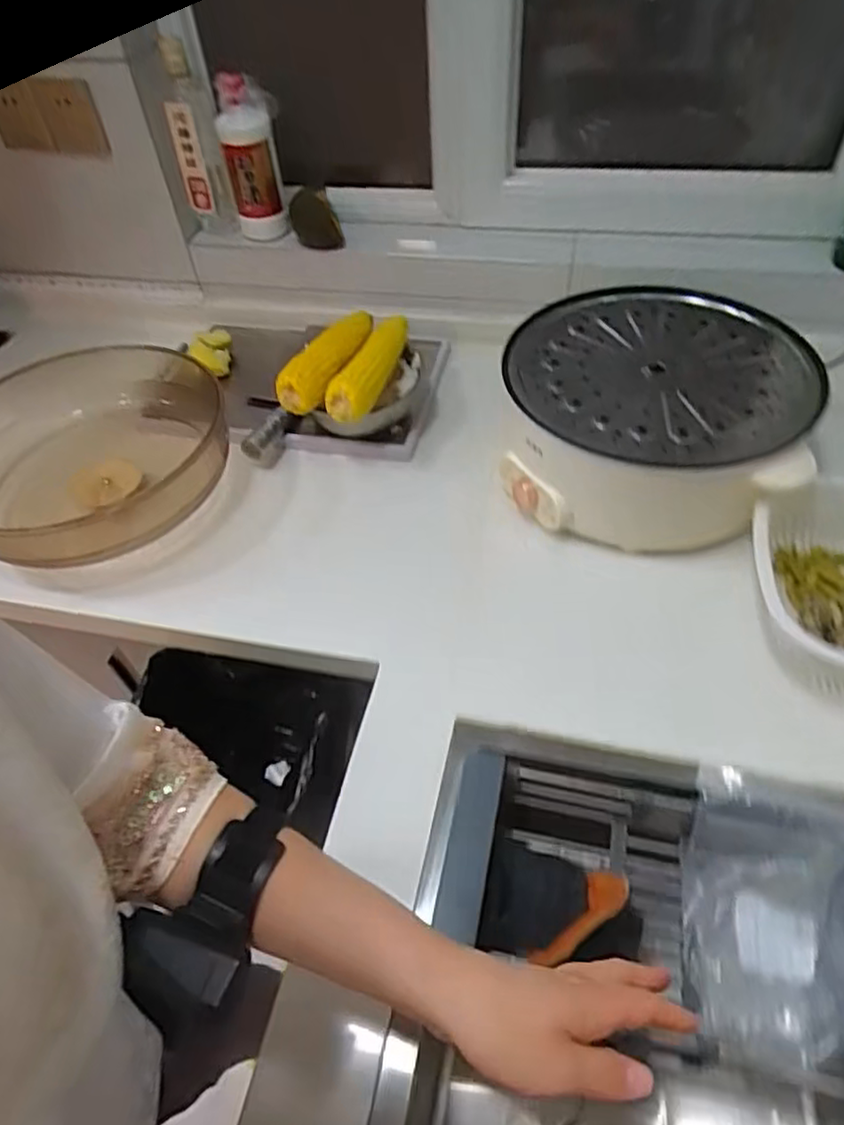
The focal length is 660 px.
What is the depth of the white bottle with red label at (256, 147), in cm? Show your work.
Edges: (237, 73), (264, 242)
True size ~ 22.8 cm
Apparent size = sqrt((264 - 237)**2 + (242 - 73)**2) = 171 px
Depth = focal length * true size / apparent size = 660 * 22.8 / 171 = 88.0 cm
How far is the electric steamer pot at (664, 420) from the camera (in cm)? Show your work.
Edges: (505, 408), (827, 408)
True size ~ 37.7 cm
Apparent size = 827 - 505 = 322 px
Depth = focal length * true size / apparent size = 660 * 37.7 / 322 = 77.3 cm
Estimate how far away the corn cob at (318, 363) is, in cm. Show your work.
Edges: (360, 311), (293, 415)
True size ~ 15.4 cm
Apparent size = sqrt((360 - 293)**2 + (415 - 311)**2) = 124 px
Depth = focal length * true size / apparent size = 660 * 15.4 / 124 = 82.0 cm
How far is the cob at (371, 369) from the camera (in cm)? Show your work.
Edges: (407, 321), (330, 417)
True size ~ 15.1 cm
Apparent size = sqrt((407 - 330)**2 + (417 - 321)**2) = 123 px
Depth = focal length * true size / apparent size = 660 * 15.1 / 123 = 81.0 cm
